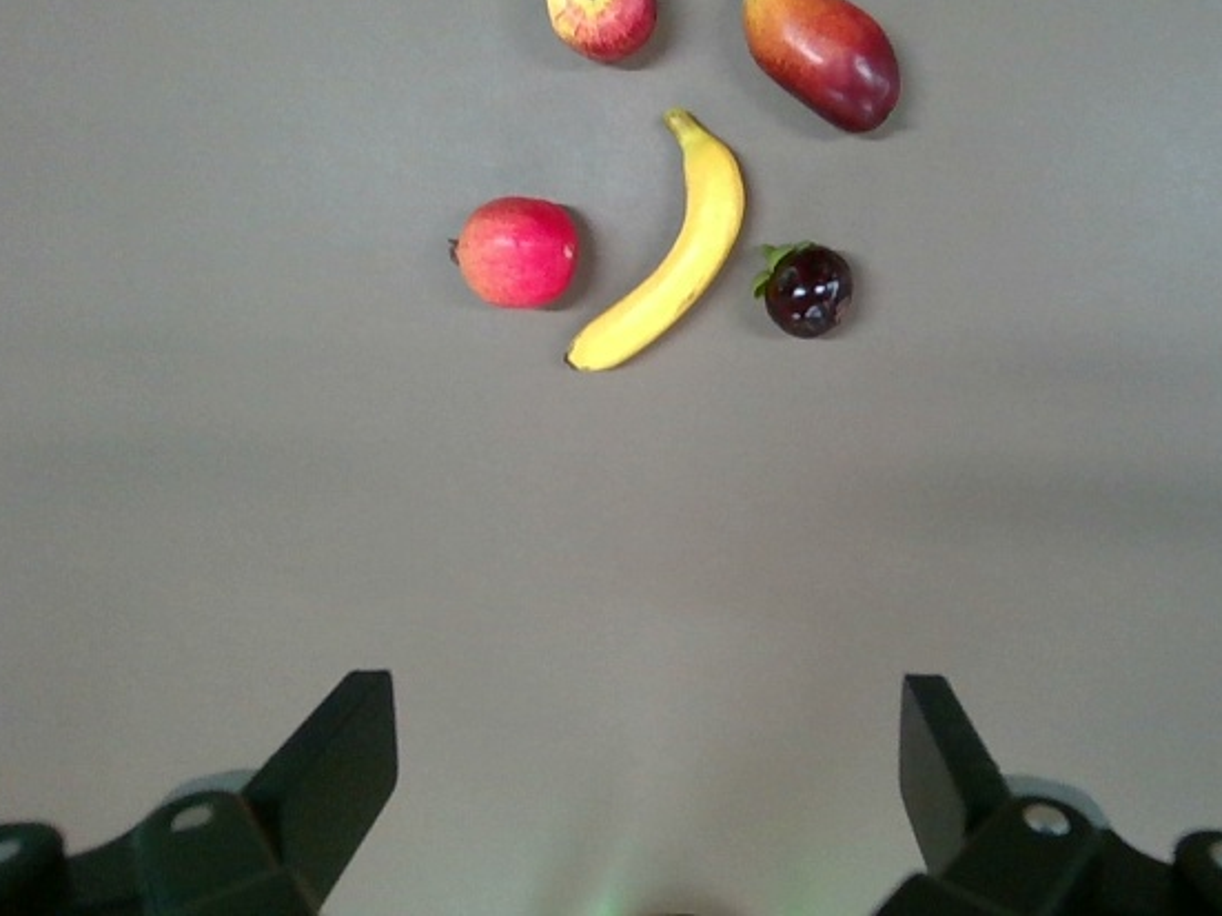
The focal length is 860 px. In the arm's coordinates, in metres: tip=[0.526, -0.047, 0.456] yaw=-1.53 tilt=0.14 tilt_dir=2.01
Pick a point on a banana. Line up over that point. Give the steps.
Banana: at (668, 260)
Spot straight below the gripper: (767, 388)
Error right in the image ≈ -0.063 m
Error up in the image ≈ 0.093 m
Image right, in the arm's axes = (cos(yaw), sin(yaw)) = (cos(-1.53), sin(-1.53)) = (0.041, -0.999)
Image up, in the arm's axes = (-sin(yaw), cos(yaw)) = (0.999, 0.041)
Move = error right × image right + error up × image up = -0.063 × (0.041, -0.999) + 0.093 × (0.999, 0.041) = (0.090, 0.067) m
Target = tip + move = (0.526, -0.047) + (0.090, 0.067) = (0.616, 0.020) m
Distance to move = √(0.090² + 0.067²) = 0.112 m
Lined up before moving (within 0.02 m)? 0.112 ≥ 0.02, so no
